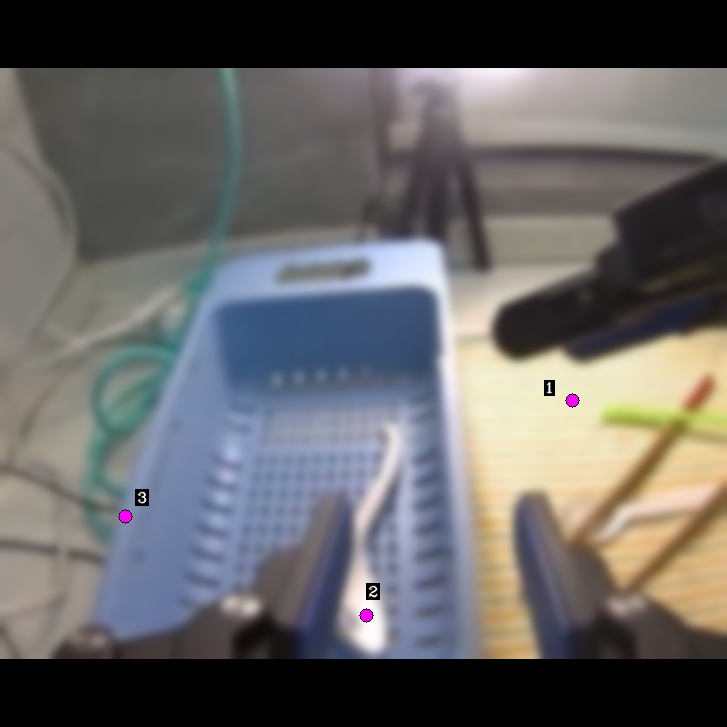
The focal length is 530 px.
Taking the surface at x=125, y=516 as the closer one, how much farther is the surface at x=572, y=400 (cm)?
~7.9 cm
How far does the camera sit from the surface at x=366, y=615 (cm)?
~25.6 cm
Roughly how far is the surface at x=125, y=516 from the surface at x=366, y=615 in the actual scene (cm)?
~13.7 cm
